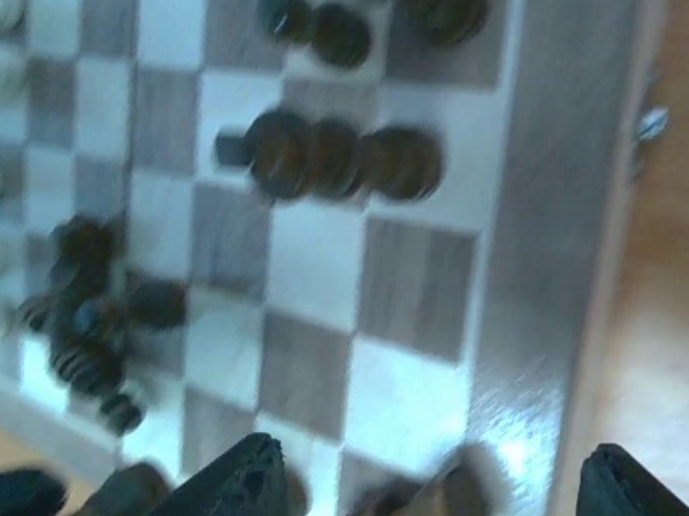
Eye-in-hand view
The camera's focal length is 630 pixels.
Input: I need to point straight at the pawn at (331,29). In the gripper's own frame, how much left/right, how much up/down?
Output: 0.024 m to the left, then 0.052 m up
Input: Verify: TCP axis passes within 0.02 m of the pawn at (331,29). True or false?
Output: false
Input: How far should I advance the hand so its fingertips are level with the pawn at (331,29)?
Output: 0.074 m
